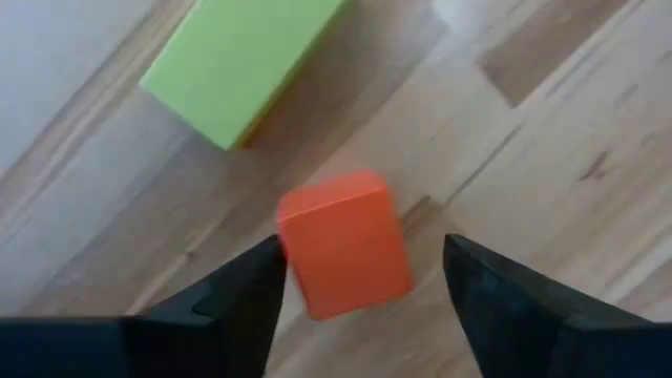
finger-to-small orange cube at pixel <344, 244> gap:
0.03 m
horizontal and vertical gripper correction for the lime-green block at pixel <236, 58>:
left 0.04 m, up 0.06 m
